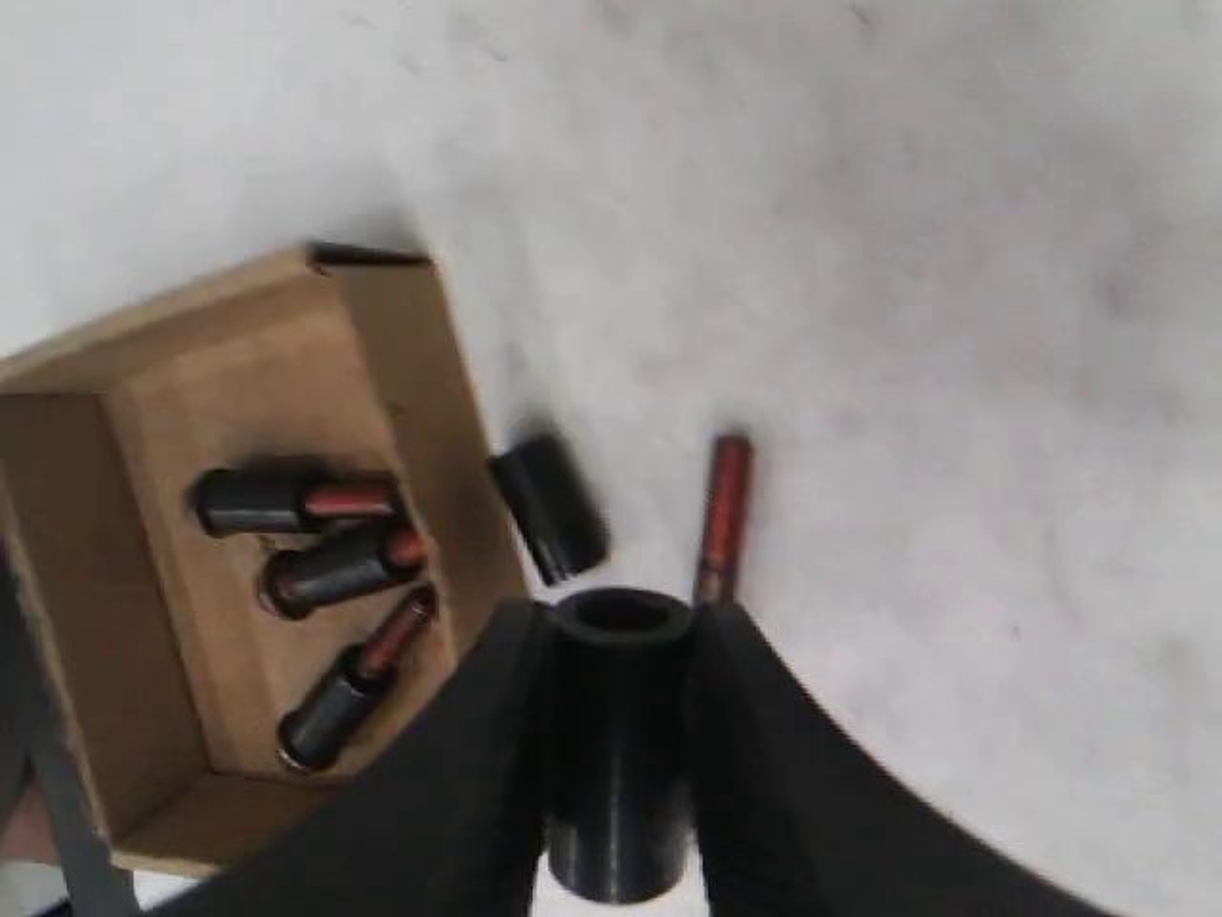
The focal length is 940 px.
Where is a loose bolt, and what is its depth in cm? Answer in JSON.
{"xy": [722, 516], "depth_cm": 20.9}
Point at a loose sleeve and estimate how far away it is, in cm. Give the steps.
Position in the image: (550, 509)
Opposite edges: (519, 443), (583, 572)
Span in the image = √((583 - 519)² + (572 - 443)²) = 144 px
True span ≈ 3.4 cm
Distance from the camera = focal length · true span / span in the image = 940 · 3.4 / 144 = 22.2 cm
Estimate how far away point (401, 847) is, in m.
0.067
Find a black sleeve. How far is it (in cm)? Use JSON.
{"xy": [615, 767], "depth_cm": 10.8}
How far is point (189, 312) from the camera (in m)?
0.233
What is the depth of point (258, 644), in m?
0.299
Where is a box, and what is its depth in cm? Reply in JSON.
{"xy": [209, 411], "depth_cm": 29.0}
